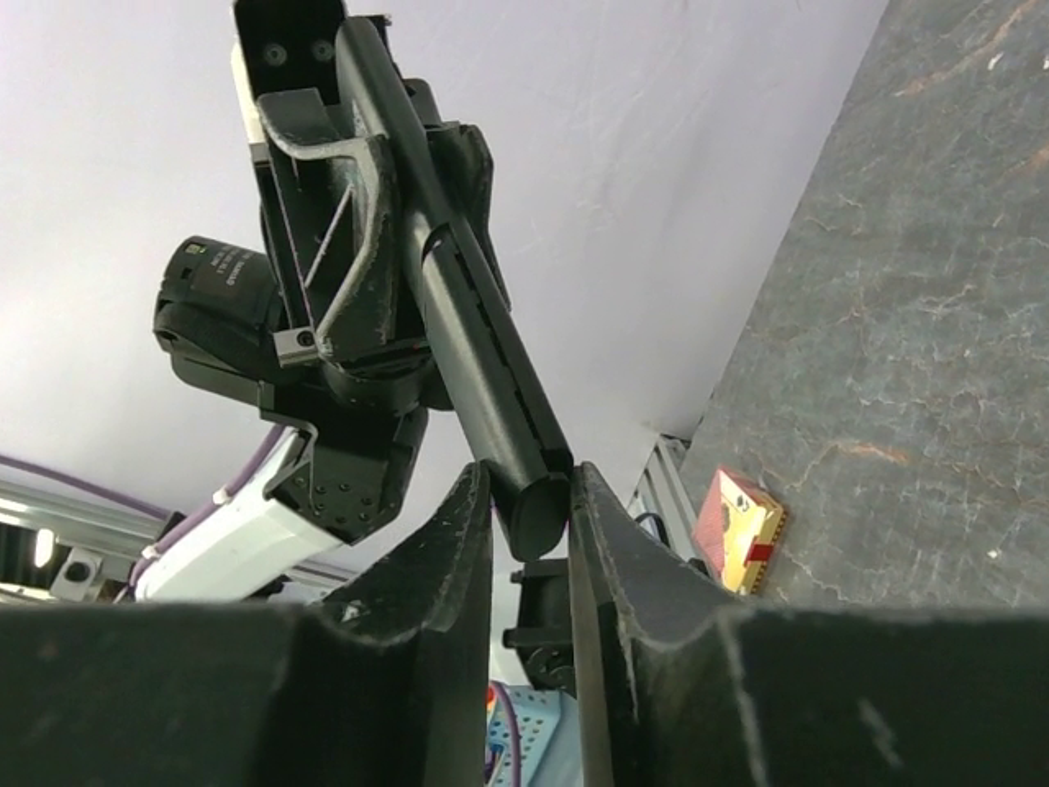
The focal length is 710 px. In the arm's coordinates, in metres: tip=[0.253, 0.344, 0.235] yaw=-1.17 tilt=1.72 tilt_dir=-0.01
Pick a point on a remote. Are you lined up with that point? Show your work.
Remote: pixel (481, 369)
Where the gripper would land if it went straight down: right of the image
Offset right in the image ≈ 0.018 m (as if seen from straight overhead; perspective puts the point's pixel left of the landing spot)
Offset up in the image ≈ 0.003 m
Image right, in the arm's axes = (cos(yaw), sin(yaw)) = (cos(-1.17), sin(-1.17)) = (0.390, -0.921)
Image up, in the arm's axes = (-sin(yaw), cos(yaw)) = (0.921, 0.390)
Move = offset right · image right + offset up · image up = 0.018 · (0.390, -0.921) + 0.003 · (0.921, 0.390) = (0.010, -0.015) m
Goal = tip + move = (0.253, 0.344) + (0.010, -0.015) = (0.263, 0.329) m
Distance to move = √(0.010² + (-0.015)²) = 0.018 m
Lined up (within 0.02 m)? 0.018 < 0.02, so yes
